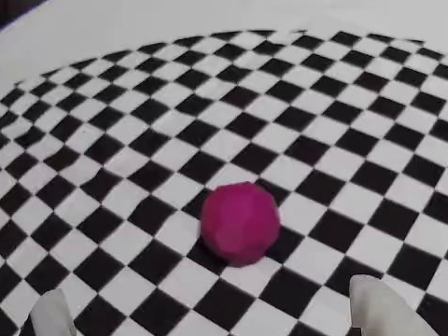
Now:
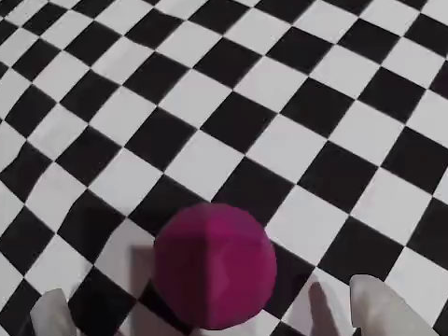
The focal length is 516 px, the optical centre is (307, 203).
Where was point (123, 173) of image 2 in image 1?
[177, 185]
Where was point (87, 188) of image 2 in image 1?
[150, 193]
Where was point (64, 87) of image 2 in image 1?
[131, 137]
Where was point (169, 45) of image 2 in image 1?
[206, 115]
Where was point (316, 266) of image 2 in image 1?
[306, 236]
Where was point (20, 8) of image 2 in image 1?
[88, 85]
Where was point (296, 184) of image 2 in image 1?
[293, 192]
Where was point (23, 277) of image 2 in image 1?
[98, 246]
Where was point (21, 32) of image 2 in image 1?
[92, 101]
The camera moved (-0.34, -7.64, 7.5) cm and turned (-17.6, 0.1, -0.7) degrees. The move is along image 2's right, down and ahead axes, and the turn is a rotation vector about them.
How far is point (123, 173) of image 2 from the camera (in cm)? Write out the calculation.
In image 1: (177, 185)
Lens distortion: too large to triangulate
Depth by eye ≈ 16.8 cm
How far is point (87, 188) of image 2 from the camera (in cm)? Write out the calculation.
In image 1: (150, 193)
Lens distortion: too large to triangulate
Depth by eye ≈ 16.5 cm
